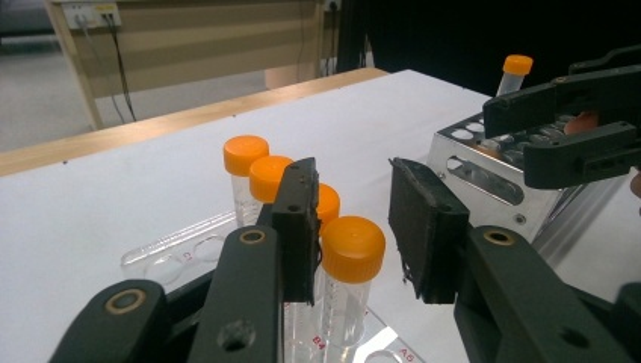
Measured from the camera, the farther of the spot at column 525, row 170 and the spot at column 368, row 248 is the spot at column 525, row 170.
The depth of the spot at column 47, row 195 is 300 millimeters.
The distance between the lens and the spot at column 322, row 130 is 436 millimeters.
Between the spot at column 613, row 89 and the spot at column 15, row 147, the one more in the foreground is the spot at column 613, row 89.
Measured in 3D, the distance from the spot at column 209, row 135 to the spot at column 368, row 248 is 353 millimeters.
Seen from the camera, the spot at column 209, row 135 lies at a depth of 410 millimeters.
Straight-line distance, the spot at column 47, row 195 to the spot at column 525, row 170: 377 millimeters.
